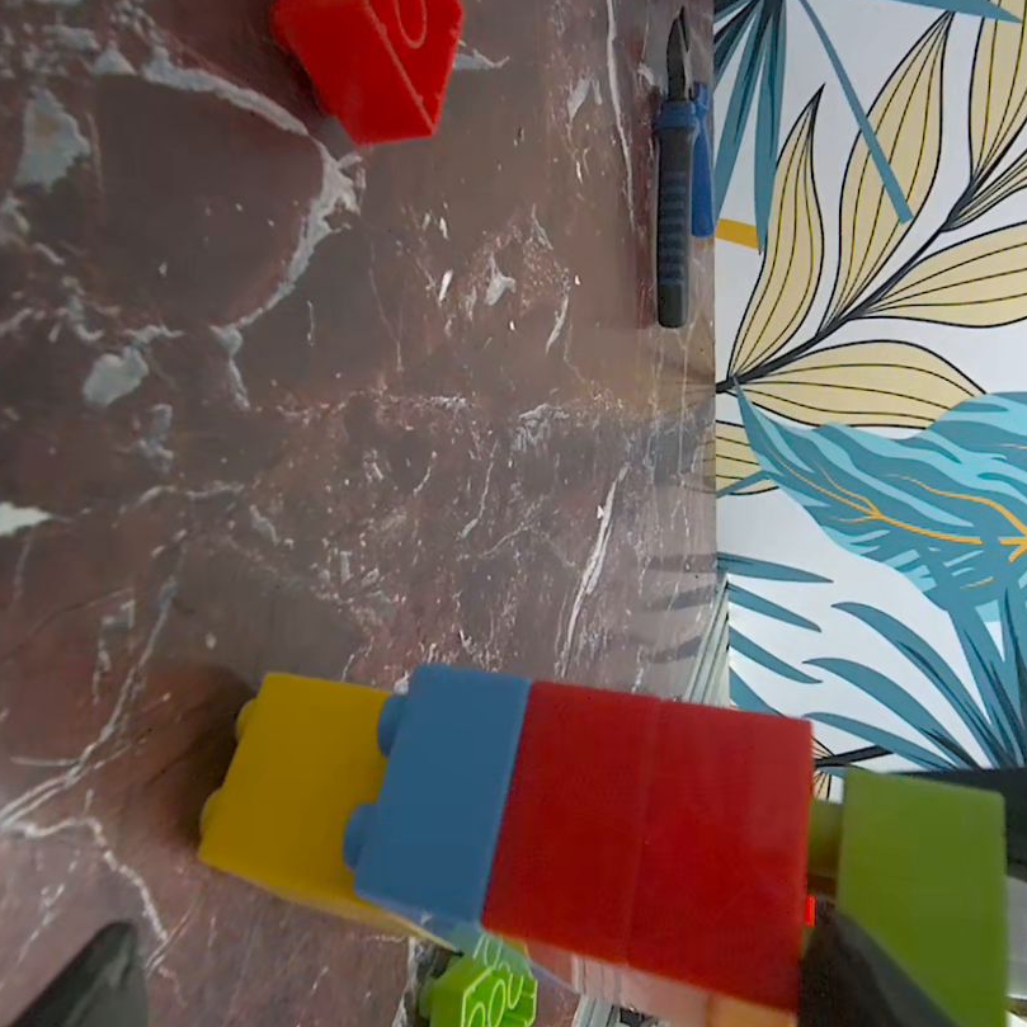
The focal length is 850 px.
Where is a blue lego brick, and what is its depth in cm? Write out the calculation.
Location: (451, 731)
Edge pixels: (383, 783), (504, 809)
Size in pixels = √((504 − 383)² + (809 − 783)²) = 124 px
Physical size ≈ 1.8 cm
Distance = focal length × physical size / size in pixels = 850 × 1.8 / 124 = 12.3 cm
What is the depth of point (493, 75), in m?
0.262
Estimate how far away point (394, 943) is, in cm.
22.1
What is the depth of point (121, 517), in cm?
13.3
